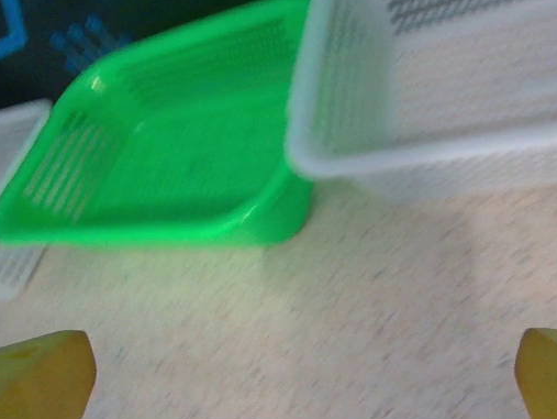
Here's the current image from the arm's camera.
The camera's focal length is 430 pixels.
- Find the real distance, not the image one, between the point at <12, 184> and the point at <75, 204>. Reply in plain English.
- Straight line: 7.1 centimetres.
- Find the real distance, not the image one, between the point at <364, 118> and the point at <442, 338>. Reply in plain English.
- Straight line: 18.7 centimetres.
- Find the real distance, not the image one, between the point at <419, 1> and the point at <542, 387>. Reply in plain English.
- Straight line: 40.8 centimetres.
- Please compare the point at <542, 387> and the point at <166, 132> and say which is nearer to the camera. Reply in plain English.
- The point at <542, 387> is the nearer one.
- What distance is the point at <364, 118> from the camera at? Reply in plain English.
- About 36.5 centimetres.
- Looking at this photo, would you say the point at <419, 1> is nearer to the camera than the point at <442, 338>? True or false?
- False
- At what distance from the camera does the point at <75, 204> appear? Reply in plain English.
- That's 53.5 centimetres.
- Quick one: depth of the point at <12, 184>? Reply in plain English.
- The depth is 48.5 centimetres.
